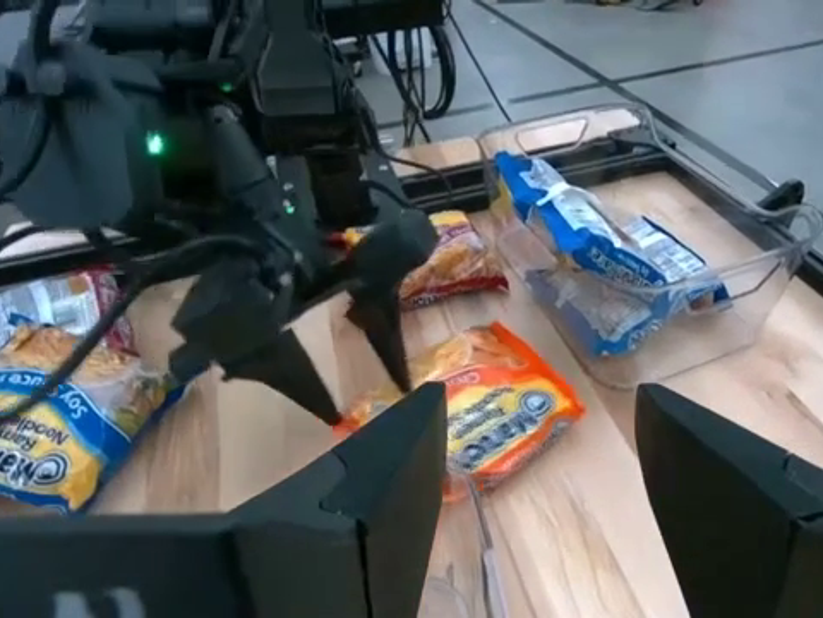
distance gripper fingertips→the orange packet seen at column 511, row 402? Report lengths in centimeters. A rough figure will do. 25 centimetres
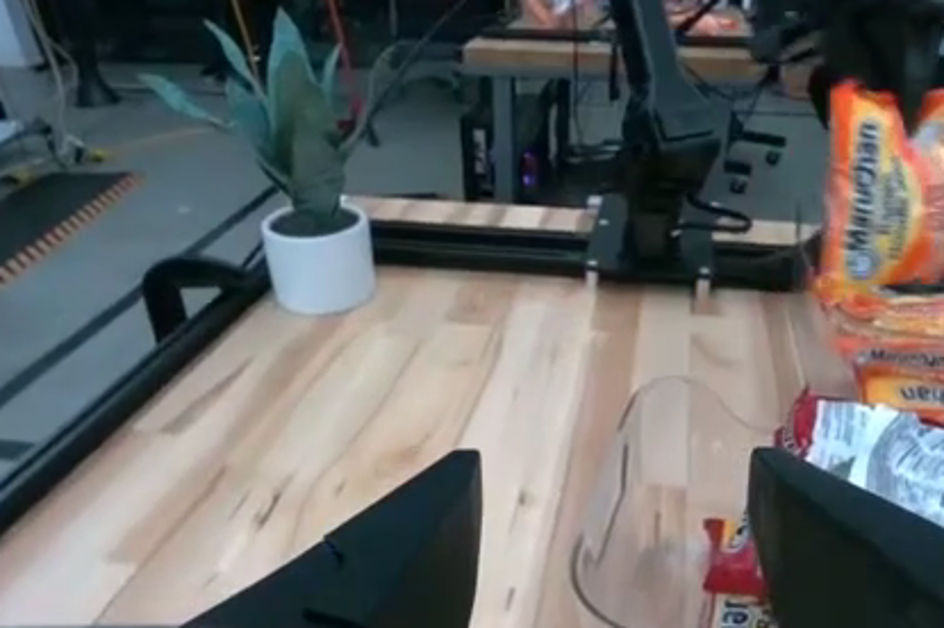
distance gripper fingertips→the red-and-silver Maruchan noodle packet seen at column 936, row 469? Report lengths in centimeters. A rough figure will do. 28 centimetres
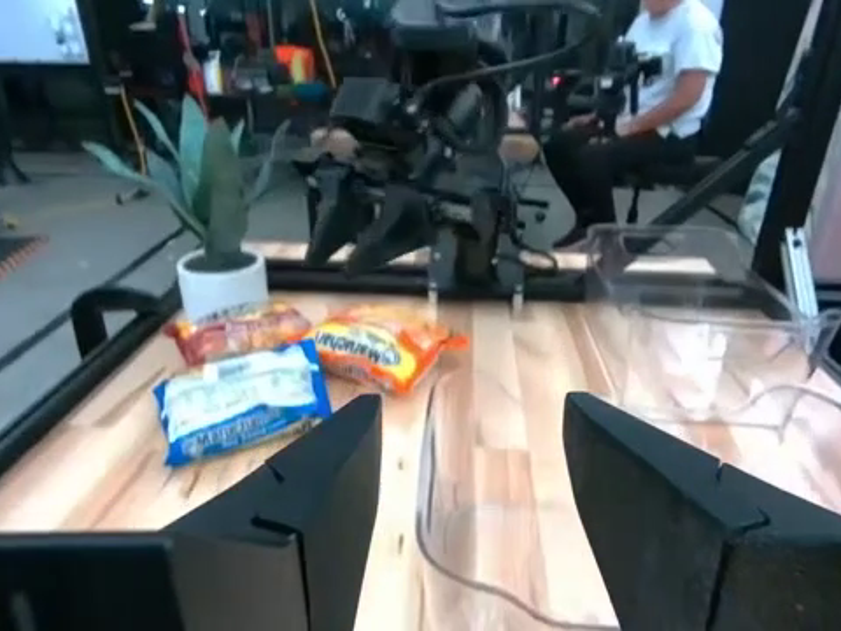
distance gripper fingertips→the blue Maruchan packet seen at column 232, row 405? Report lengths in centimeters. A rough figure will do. 40 centimetres
